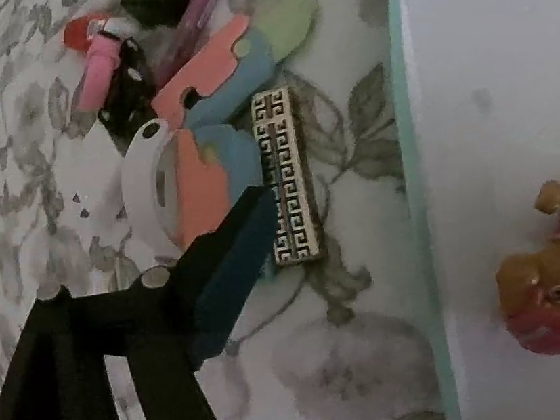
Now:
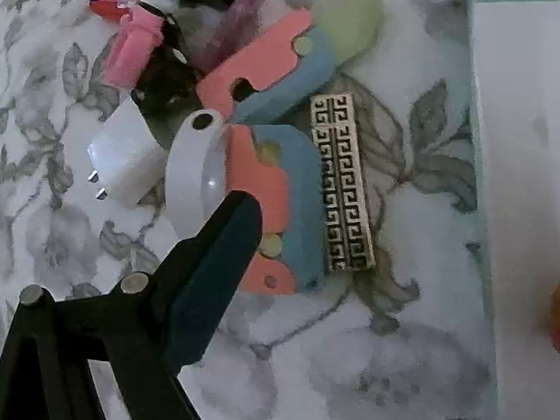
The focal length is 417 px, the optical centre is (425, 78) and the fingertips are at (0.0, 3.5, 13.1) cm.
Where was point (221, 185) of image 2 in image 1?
[173, 189]
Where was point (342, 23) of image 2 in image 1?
[277, 21]
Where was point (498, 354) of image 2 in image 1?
[452, 343]
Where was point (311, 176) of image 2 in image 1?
[252, 172]
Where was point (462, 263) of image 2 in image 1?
[411, 247]
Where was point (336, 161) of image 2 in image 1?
[276, 155]
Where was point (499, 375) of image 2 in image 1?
[455, 366]
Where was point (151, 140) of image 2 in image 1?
[118, 156]
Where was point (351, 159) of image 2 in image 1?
[289, 151]
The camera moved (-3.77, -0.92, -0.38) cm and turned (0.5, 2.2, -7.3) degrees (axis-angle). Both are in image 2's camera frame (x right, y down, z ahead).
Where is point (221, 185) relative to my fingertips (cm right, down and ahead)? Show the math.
Match in image 1: (173, 189)
Lens distortion: too large to triangulate
Estimated depth ≈ 14.8 cm
Right of the camera ≈ -8.1 cm
Down from the camera ≈ 4.2 cm
Offset = (right, down, depth) − fingertips = (-8.1, 4.2, 14.8) − (0.0, 3.5, 13.1) = (-8.1, 0.7, 1.7) cm
Would closing now pinch that exact spot? no
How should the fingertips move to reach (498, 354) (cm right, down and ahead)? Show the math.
Match in image 1: (452, 343)
Lens distortion: too large to triangulate
Estimated depth ≈ 13.9 cm
Right of the camera ≈ 3.0 cm
Down from the camera ≈ 11.1 cm
Offset = (right, down, depth) − fingertips = (3.0, 11.1, 13.9) − (0.0, 3.5, 13.1) = (3.0, 7.6, 0.8) cm
Would closing now pinch that exact spot? no
